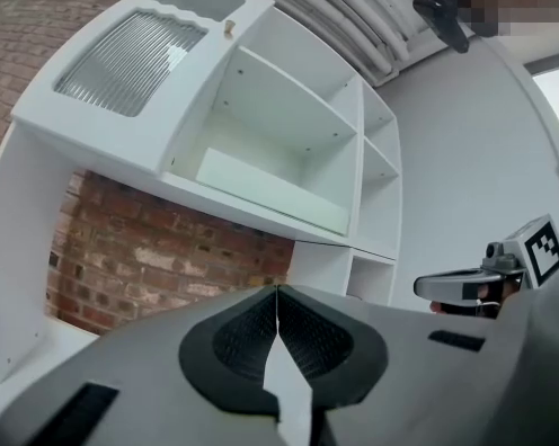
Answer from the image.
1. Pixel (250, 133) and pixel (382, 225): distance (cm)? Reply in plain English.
Pixel (250, 133) and pixel (382, 225) are 58.1 centimeters apart.
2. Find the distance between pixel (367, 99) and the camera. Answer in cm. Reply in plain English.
Relative to the camera, pixel (367, 99) sits at a depth of 56.4 centimeters.
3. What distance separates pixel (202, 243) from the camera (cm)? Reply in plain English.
The depth of pixel (202, 243) is 50.7 centimeters.
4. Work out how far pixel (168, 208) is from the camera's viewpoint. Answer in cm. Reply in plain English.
From the viewpoint of this photo, pixel (168, 208) is 45.2 centimeters away.
